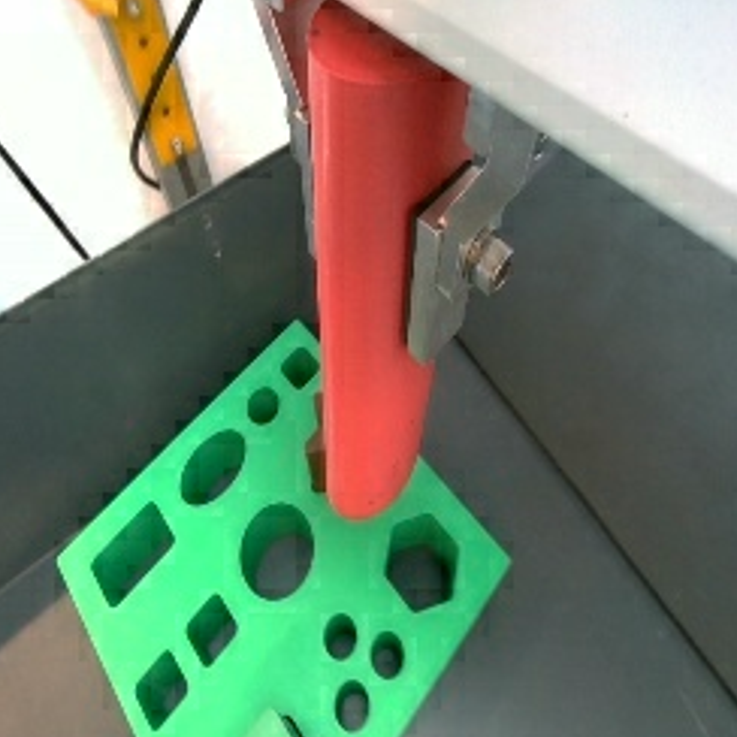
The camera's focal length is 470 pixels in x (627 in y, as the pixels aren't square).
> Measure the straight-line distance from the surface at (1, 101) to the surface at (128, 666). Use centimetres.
approx 31.6 centimetres
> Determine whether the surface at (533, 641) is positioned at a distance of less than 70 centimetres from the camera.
yes
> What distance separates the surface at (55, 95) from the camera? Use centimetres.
Somewhere near 35.8 centimetres.
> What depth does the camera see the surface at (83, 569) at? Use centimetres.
It's 32.7 centimetres away.
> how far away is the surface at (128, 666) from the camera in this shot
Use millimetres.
300 millimetres.
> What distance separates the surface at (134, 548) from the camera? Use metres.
I'd estimate 0.359 metres.
